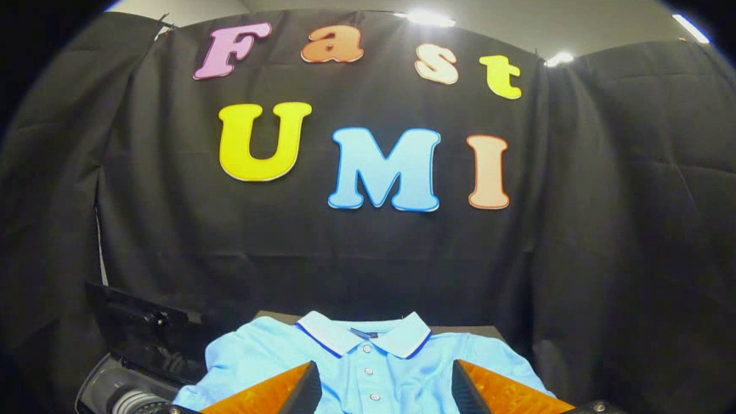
Of the surface at (289, 133) and the light blue polo shirt at (386, 409), which has the smaller depth?
The light blue polo shirt at (386, 409)
Of the surface at (519, 122) and the surface at (599, 226), which has the smaller depth?
The surface at (599, 226)
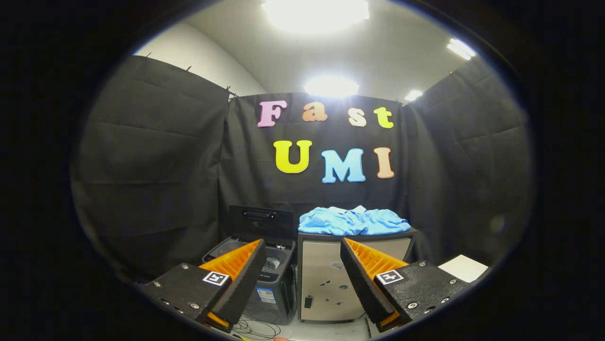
Of the blue shirt at (352, 221) and the surface at (262, 131), which has the smaller depth?
The blue shirt at (352, 221)
Of the washing machine at (276, 284) and the surface at (246, 139), which has the smaller depth?
The washing machine at (276, 284)
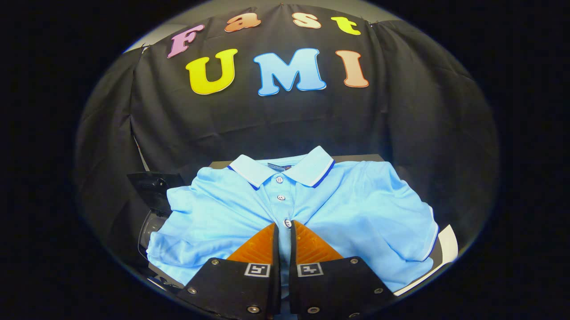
Of the surface at (289, 88) and the light blue polo shirt at (352, 209), which has the smaller depth?
The light blue polo shirt at (352, 209)
Of the surface at (250, 118) and the surface at (295, 231), which has the smaller depth?
The surface at (295, 231)
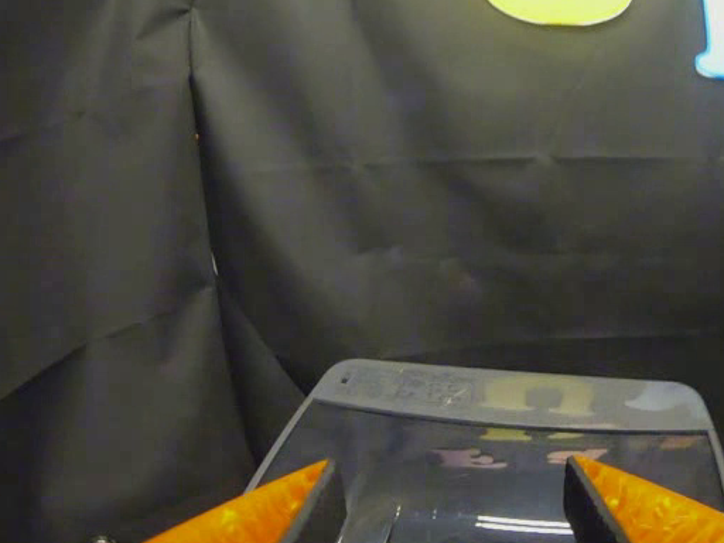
Of the top-loading washing machine at (477, 415) and the surface at (573, 368), which has the smaller depth?
The top-loading washing machine at (477, 415)
Of the surface at (152, 142) and the surface at (610, 301), which has the smaller depth?
The surface at (152, 142)
